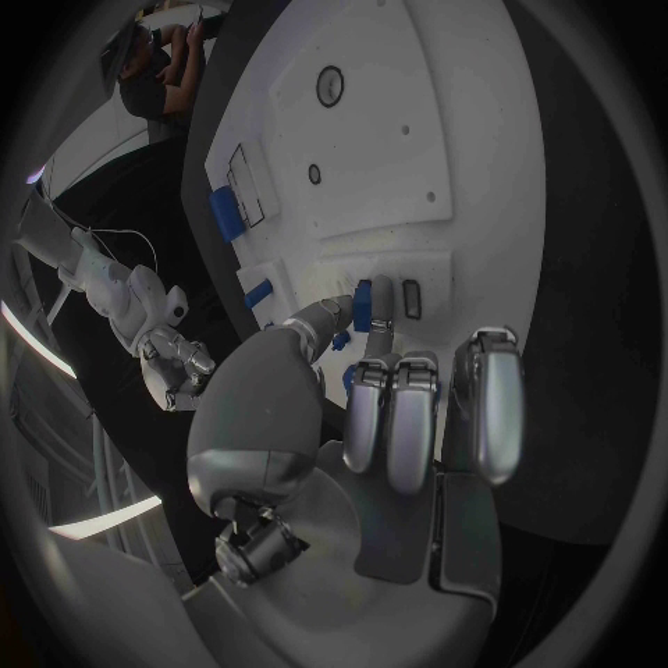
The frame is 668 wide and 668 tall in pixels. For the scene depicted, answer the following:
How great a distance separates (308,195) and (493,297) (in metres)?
0.137

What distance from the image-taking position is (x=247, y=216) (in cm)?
18.0

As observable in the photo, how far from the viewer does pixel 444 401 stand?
0.475 ft

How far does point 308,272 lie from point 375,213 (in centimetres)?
9.9

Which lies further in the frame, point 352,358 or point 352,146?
point 352,358

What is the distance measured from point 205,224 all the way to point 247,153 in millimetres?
344

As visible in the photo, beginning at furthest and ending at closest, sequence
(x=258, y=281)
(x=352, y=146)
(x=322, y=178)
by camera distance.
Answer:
(x=258, y=281) > (x=322, y=178) > (x=352, y=146)

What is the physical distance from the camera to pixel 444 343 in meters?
0.112

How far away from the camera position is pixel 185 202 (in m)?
0.401

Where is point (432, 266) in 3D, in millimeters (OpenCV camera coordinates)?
(54, -32, 94)

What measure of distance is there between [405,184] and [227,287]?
0.507 m

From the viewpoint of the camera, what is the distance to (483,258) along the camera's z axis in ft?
0.257

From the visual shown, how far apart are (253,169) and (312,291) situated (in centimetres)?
11.7

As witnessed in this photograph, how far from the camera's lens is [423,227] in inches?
3.68

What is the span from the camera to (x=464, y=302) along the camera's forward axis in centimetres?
9.8

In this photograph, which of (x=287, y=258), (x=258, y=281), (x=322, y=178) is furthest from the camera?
(x=258, y=281)

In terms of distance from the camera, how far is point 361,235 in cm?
12.4

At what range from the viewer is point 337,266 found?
5.66 inches

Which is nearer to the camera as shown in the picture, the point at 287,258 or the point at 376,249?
the point at 376,249

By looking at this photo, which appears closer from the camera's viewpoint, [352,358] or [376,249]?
[376,249]

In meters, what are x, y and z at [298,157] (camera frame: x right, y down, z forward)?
(-0.028, -0.106, 0.113)

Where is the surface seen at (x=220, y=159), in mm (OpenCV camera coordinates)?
(-160, -198, 185)

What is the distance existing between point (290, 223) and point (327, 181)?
0.069 m
